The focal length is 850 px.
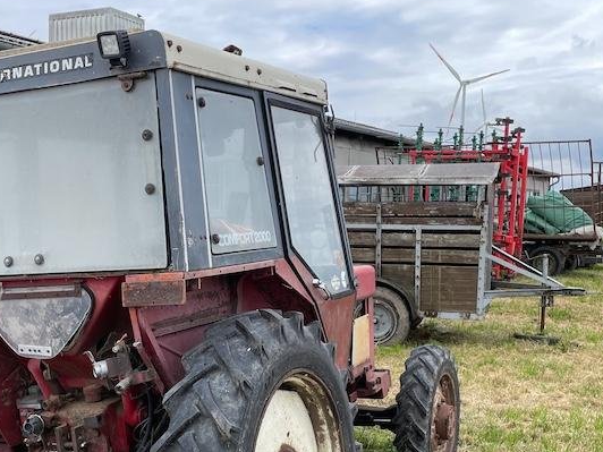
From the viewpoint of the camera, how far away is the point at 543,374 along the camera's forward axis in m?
8.98

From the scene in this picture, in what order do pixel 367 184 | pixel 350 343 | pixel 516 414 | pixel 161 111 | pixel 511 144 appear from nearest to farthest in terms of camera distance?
1. pixel 161 111
2. pixel 350 343
3. pixel 516 414
4. pixel 367 184
5. pixel 511 144

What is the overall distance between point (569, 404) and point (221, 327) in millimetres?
5250

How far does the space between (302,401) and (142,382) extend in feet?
2.46

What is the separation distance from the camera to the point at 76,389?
11.5ft

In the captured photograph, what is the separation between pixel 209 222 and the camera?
326 centimetres

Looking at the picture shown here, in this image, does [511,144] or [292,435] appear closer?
[292,435]

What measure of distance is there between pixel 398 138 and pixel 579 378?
598 inches

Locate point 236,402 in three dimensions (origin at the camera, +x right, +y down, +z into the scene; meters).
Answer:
(-0.23, 0.63, 3.00)

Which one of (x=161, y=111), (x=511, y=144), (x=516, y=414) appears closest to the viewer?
(x=161, y=111)

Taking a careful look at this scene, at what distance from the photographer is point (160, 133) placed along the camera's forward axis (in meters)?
3.18

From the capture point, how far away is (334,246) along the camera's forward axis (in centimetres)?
467

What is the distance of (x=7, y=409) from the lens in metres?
3.62

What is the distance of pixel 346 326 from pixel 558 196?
18525mm

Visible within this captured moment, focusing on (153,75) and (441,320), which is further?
(441,320)

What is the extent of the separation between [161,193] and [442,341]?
28.5ft

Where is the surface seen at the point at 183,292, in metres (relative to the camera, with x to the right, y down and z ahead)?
(-0.42, 0.23, 2.97)

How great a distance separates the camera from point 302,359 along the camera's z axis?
3393 millimetres

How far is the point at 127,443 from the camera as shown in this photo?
11.1 feet

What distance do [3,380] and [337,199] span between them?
2.05 metres

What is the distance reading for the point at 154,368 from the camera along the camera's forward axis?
3270mm

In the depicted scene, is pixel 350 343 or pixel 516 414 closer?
pixel 350 343

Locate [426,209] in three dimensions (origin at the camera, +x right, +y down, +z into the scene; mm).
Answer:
(1615, -208, 11230)
